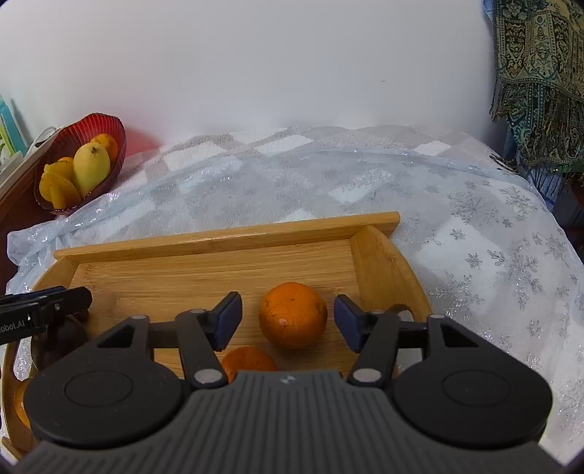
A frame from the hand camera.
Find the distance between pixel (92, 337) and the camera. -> About 183 mm.
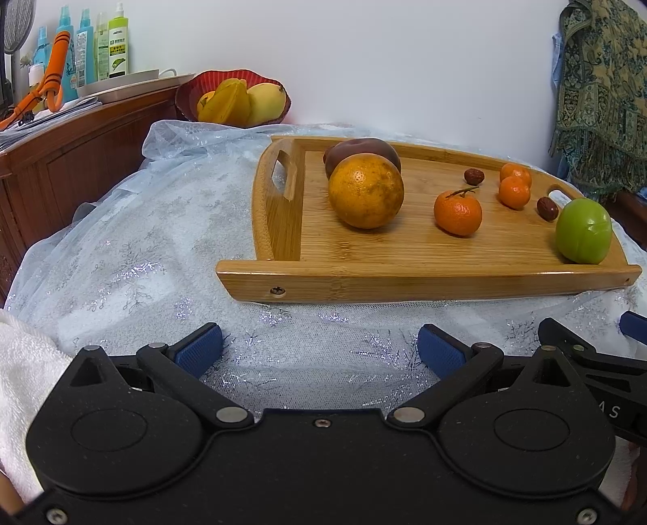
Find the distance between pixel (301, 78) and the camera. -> About 605 mm.
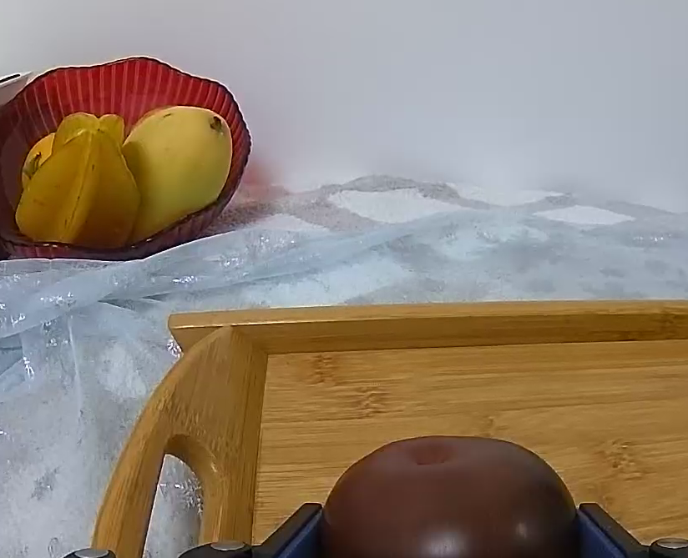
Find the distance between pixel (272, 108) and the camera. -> About 574 mm.
